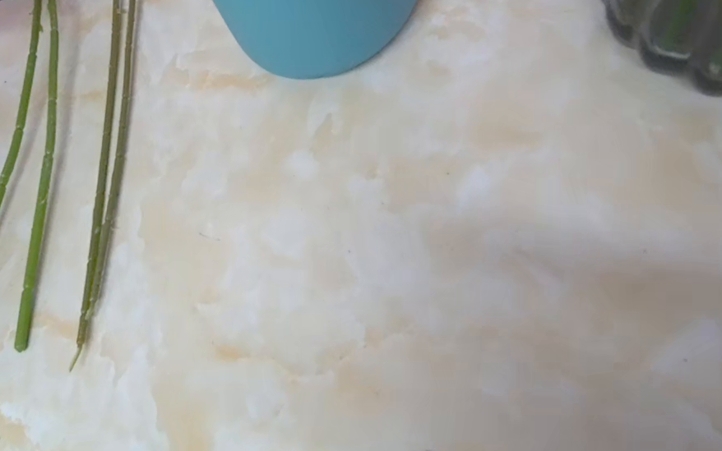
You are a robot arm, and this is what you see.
Give me the depth of the point at <153, 98>. Answer in inches.
11.7 in.

What's the range from the camera to the point at <573, 357>, in inches?
8.0 in.

Estimate the camera's range to the point at <660, 338>. Answer in inches.
7.9 in.

